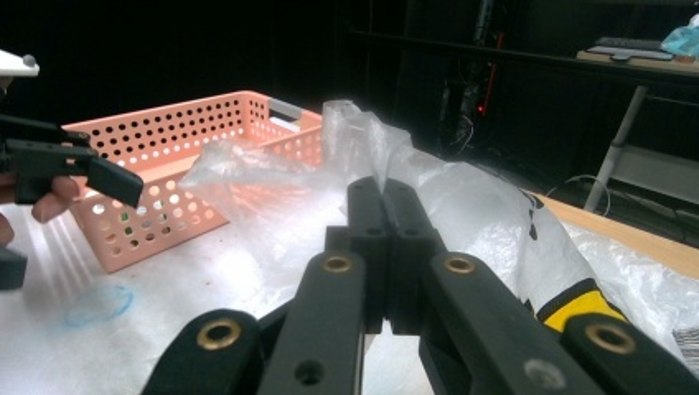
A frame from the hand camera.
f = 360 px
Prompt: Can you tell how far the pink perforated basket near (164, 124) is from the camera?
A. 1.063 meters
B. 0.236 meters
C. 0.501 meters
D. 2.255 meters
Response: C.

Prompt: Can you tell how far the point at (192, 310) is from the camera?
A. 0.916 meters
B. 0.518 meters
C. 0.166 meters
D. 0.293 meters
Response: D.

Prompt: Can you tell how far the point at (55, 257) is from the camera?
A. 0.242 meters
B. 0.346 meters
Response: B.

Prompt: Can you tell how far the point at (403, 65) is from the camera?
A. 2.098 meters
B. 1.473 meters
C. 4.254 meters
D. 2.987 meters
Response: B.

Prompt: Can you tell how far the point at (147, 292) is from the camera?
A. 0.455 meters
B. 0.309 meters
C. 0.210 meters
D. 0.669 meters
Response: B.

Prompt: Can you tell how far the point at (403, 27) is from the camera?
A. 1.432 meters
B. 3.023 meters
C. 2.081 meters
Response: A.

